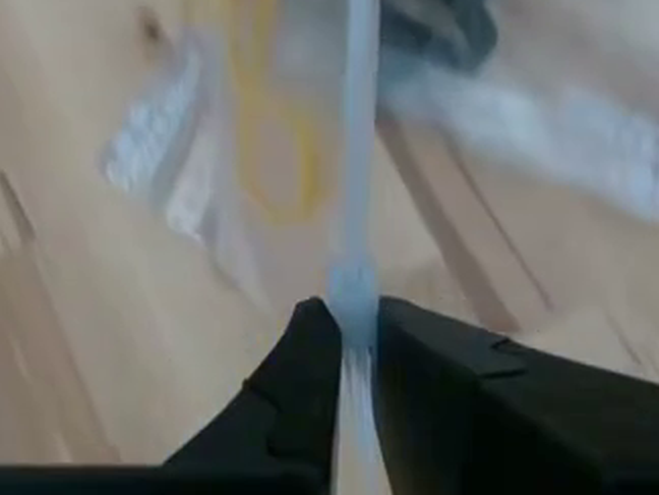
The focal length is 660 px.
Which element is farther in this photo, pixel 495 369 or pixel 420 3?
pixel 420 3

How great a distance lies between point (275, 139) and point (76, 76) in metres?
0.07

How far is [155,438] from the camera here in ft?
0.67

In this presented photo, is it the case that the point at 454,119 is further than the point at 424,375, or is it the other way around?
the point at 454,119

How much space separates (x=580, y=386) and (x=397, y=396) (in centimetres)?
1.9

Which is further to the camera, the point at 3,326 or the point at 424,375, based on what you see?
the point at 3,326

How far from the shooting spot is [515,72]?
0.20m

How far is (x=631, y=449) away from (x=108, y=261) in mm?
186

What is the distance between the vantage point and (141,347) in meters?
0.21

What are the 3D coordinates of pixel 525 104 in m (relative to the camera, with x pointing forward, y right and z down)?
(0.203, 0.059, -0.043)

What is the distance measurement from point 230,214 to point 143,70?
5.8 centimetres

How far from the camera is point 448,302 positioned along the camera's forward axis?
0.20 meters

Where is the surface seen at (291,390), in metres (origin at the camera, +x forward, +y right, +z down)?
(0.074, -0.004, 0.016)

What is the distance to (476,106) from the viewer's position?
204 millimetres

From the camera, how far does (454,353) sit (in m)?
0.07

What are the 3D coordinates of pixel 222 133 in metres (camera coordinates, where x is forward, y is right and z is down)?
(0.210, -0.035, -0.037)

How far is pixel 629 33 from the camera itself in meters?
0.20

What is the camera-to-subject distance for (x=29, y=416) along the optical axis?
0.21m

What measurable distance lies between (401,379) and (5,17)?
0.21 metres

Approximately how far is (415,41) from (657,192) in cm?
8.4

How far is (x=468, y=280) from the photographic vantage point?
201 millimetres
